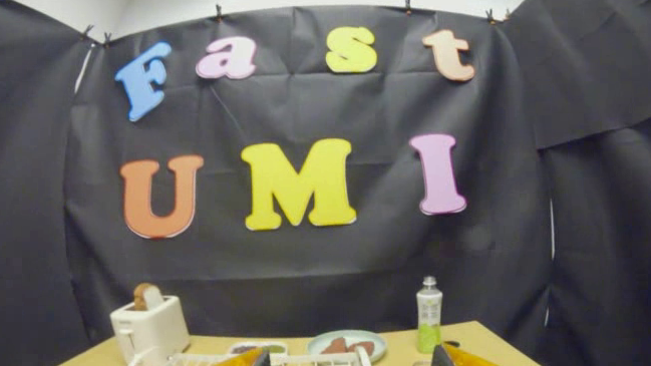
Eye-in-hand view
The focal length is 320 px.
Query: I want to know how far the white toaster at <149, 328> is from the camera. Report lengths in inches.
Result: 23.2 in
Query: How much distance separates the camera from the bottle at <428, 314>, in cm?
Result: 66.5 cm
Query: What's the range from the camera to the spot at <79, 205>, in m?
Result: 0.955 m
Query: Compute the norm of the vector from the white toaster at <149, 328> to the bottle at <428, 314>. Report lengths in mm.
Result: 659 mm
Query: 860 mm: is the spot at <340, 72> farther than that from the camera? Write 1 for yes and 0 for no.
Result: 1
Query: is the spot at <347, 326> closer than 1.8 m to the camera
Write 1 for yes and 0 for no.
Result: 1
